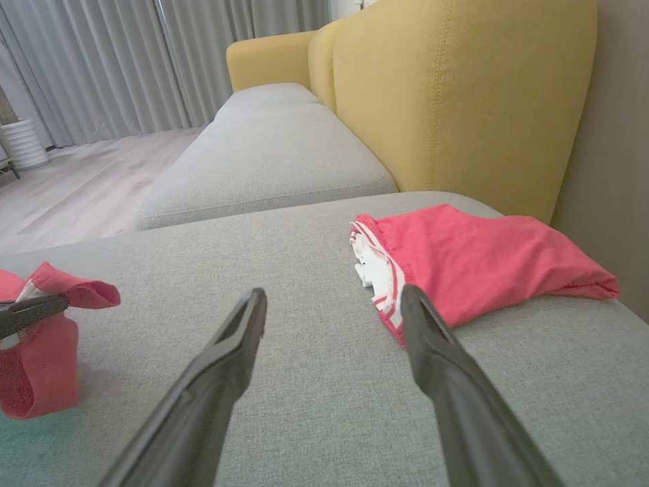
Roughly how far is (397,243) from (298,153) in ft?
1.668

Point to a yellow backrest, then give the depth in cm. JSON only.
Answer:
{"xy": [456, 101], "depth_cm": 56.2}

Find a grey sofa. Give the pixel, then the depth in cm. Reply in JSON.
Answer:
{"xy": [274, 155], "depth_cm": 78.4}

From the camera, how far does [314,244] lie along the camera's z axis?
38.5cm

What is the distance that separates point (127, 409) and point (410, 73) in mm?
652

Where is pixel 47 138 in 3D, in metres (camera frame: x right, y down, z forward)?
(-2.815, -1.071, 3.408)

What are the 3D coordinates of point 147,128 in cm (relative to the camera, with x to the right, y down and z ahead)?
(-182.3, -117.8, 351.7)

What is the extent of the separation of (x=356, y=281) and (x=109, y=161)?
9.713ft

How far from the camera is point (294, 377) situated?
0.234m

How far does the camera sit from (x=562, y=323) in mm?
260

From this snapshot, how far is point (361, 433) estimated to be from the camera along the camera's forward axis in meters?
0.200

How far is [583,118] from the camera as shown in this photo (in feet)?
1.982

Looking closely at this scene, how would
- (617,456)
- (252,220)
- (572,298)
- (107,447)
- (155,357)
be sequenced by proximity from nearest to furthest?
(617,456) < (107,447) < (155,357) < (572,298) < (252,220)

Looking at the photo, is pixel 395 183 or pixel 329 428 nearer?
pixel 329 428

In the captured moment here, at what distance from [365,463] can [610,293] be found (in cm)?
26.6

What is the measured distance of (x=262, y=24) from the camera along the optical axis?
3.244 meters

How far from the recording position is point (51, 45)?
3083 mm

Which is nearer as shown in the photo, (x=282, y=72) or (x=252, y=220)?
(x=252, y=220)

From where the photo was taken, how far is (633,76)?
0.510 m
